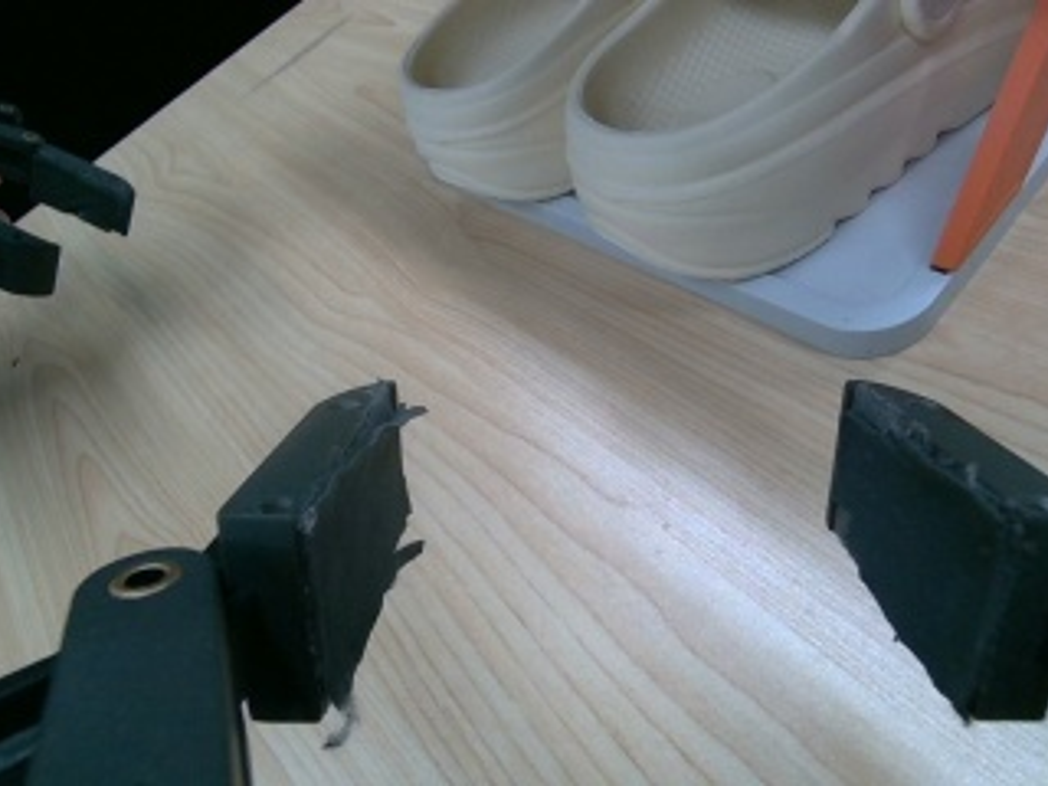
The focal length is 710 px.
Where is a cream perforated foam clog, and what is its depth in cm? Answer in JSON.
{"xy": [758, 106], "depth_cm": 18.3}
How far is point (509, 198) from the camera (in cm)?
27.0
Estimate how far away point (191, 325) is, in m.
0.328
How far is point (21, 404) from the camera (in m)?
0.339
